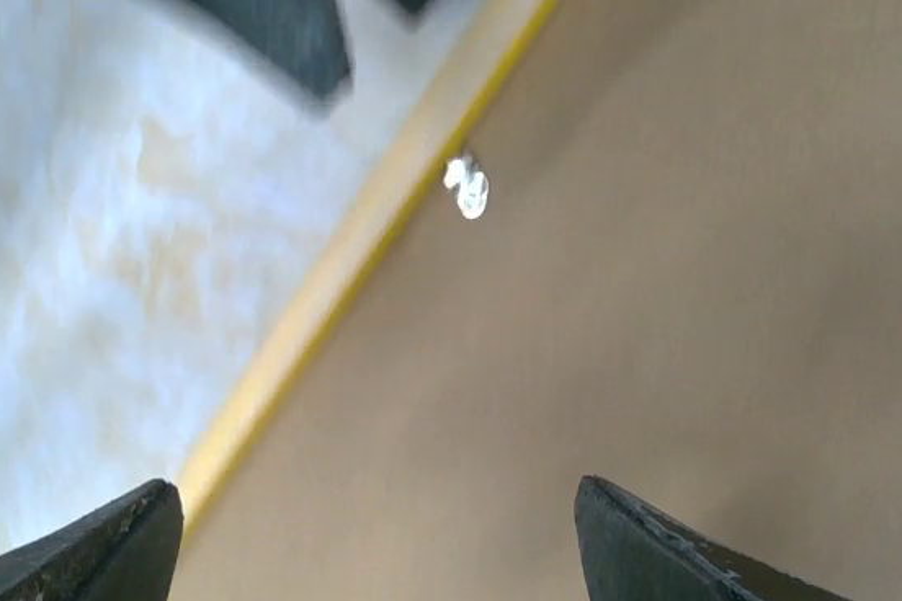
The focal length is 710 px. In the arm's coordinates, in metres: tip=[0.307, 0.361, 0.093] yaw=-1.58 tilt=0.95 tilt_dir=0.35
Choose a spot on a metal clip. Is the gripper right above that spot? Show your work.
Metal clip: at (464, 178)
Where the gripper would land: (482, 464)
Error right in the image ≈ -0.004 m
Error up in the image ≈ 0.083 m
Image right, in the arm's axes = (cos(yaw), sin(yaw)) = (cos(-1.58), sin(-1.58)) = (-0.009, -1.000)
Image up, in the arm's axes = (-sin(yaw), cos(yaw)) = (1.000, -0.009)
Move = error right × image right + error up × image up = -0.004 × (-0.009, -1.000) + 0.083 × (1.000, -0.009) = (0.083, 0.003) m
Target = tip + move = (0.307, 0.361) + (0.083, 0.003) = (0.390, 0.364) m
Distance to move = √(0.083² + 0.003²) = 0.083 m
Lined up (within 0.02 m)? 0.083 ≥ 0.02, so no
